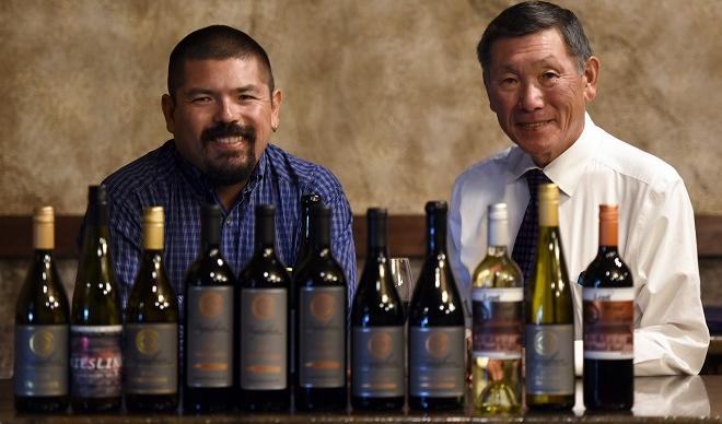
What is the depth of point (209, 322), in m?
2.748
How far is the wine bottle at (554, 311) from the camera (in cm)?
275.1
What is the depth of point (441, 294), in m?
2.754
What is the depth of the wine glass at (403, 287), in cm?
333.8
